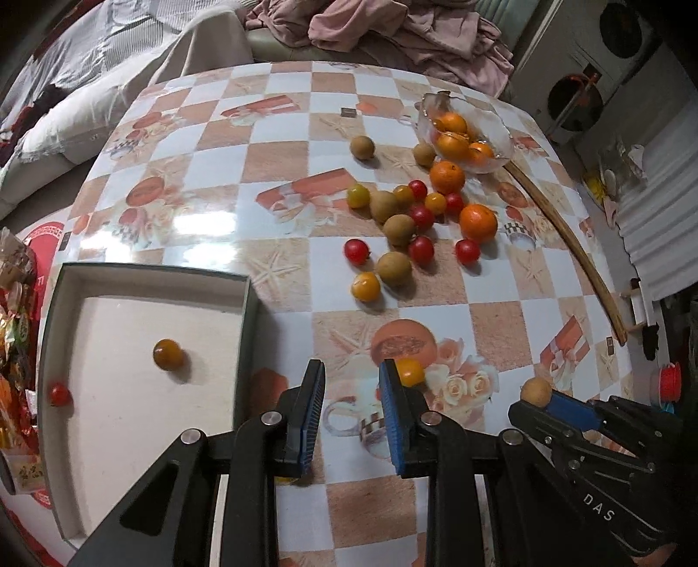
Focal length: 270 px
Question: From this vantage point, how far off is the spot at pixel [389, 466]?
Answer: 166 mm or so.

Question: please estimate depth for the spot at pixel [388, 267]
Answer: About 194 mm.

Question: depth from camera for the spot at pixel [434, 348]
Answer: Somewhere near 200 mm.

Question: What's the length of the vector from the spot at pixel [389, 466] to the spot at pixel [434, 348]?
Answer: Roughly 97 mm in a straight line.

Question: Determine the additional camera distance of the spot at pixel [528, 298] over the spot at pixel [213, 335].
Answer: Approximately 54 mm.

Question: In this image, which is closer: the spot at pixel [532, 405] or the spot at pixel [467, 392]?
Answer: Closer: the spot at pixel [532, 405]

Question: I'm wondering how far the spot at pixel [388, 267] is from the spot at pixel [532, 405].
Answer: Roughly 139 mm.

